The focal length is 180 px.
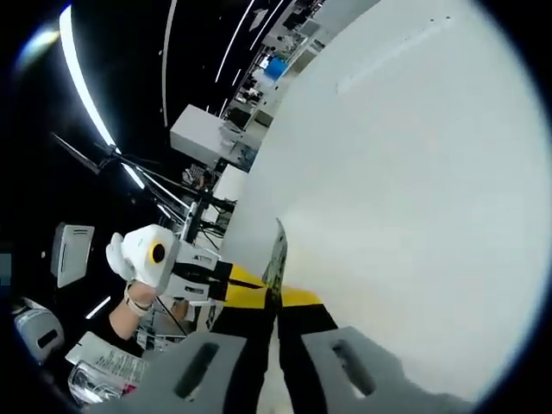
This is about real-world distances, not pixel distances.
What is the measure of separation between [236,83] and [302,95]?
5.333m

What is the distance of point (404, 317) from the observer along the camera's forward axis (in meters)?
0.068

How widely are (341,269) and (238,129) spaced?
11.717 ft

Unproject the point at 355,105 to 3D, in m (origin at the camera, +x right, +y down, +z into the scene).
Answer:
(0.109, -0.137, 0.201)

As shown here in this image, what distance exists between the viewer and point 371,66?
193mm

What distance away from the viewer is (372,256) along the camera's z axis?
0.362ft

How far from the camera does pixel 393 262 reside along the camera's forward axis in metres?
0.093

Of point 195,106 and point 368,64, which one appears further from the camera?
point 195,106

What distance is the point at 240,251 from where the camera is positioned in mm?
367

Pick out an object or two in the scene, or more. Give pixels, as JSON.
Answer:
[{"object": "sachet", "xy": [277, 254]}]

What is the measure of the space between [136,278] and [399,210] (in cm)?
26.1

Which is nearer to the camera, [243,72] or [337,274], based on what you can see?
[337,274]

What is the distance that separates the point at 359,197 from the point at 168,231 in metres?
0.202

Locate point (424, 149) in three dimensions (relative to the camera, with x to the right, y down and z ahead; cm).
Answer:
(11.1, -4.2, 9.5)

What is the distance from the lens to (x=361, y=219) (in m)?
0.133

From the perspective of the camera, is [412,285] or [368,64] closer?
[412,285]

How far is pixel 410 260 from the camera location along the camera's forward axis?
8.3 centimetres

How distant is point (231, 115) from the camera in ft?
10.175
